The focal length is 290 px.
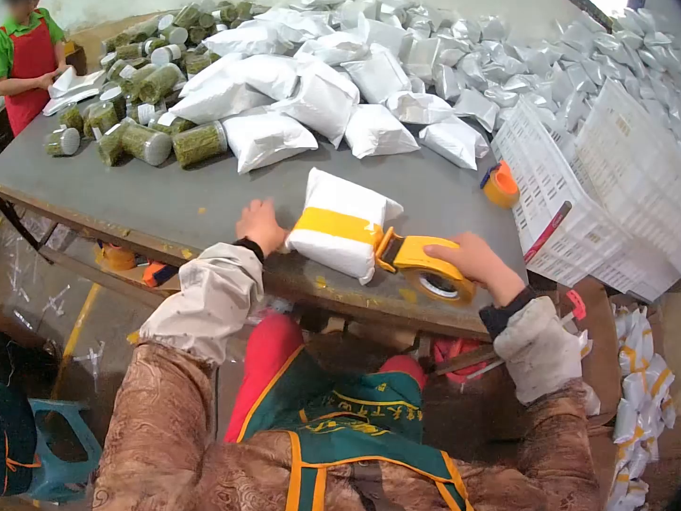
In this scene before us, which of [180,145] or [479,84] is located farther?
[479,84]

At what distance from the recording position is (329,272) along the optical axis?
523mm

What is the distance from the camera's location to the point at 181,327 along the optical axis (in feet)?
0.892

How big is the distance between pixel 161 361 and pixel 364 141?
0.623m

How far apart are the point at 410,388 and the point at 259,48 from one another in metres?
0.929

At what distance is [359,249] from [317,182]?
6.57 inches

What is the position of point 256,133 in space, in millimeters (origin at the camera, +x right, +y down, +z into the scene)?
(-182, -270, 581)

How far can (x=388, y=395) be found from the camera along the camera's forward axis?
60.5cm

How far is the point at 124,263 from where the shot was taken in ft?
2.611

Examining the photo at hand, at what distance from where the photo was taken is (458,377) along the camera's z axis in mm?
1103

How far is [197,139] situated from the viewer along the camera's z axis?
0.567 m

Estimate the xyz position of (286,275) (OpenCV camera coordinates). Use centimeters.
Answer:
(-10.2, 3.9, 54.0)

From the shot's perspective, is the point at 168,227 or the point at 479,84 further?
the point at 479,84

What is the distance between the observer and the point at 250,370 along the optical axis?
59.2cm

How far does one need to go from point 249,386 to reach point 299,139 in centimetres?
55.6

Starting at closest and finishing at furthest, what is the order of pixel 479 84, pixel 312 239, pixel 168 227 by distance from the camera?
1. pixel 312 239
2. pixel 168 227
3. pixel 479 84

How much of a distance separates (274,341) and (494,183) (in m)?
0.723

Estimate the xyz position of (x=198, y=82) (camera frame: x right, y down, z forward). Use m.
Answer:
(-0.366, -0.461, 0.600)

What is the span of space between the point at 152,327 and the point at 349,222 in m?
0.349

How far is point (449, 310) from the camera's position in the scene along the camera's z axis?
547 millimetres

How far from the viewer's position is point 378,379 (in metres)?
0.654

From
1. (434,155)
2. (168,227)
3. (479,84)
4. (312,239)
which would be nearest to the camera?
(312,239)

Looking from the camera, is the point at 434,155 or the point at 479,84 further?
the point at 479,84
